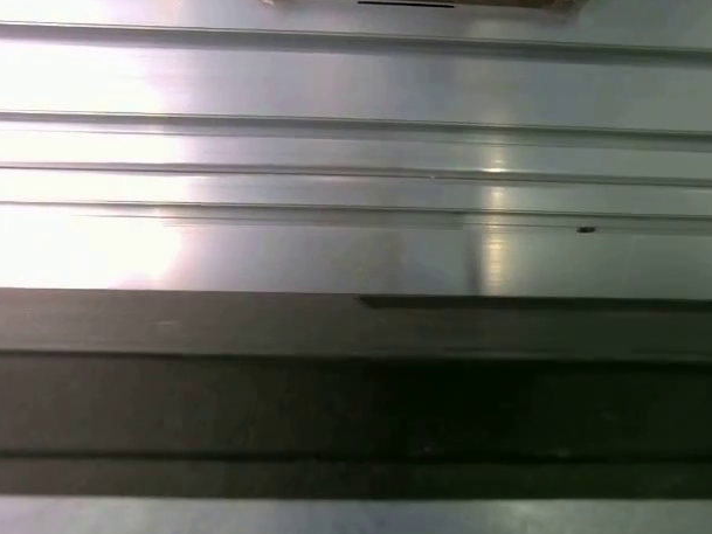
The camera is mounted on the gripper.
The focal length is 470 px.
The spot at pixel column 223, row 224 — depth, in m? Close to 0.217 m.
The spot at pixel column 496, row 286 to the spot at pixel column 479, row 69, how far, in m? approx 0.102 m
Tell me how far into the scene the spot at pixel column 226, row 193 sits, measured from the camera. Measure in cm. Estimated at 21.6 cm.
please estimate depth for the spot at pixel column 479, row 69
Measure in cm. It's about 21.6 cm away.
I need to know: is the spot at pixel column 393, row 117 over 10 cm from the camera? yes
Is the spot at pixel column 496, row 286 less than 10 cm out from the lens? no
